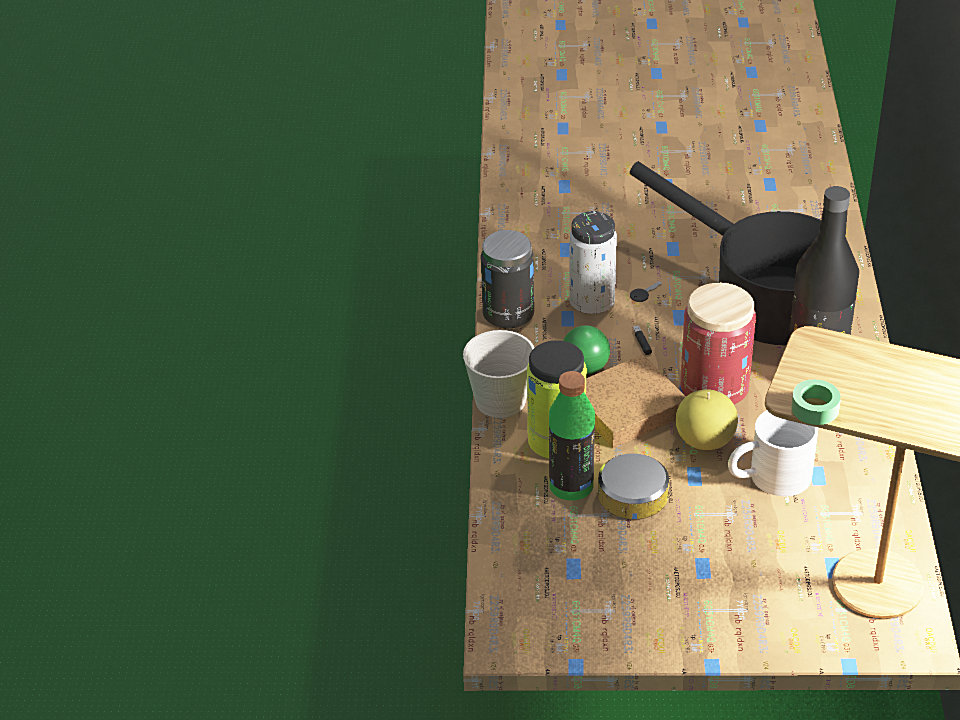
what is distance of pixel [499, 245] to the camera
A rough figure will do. 8 ft.
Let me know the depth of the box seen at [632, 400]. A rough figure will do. 8 ft.
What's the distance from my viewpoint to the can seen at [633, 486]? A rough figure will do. 7 ft.
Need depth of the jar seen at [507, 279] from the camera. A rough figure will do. 8 ft.
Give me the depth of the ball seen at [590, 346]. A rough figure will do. 8 ft.
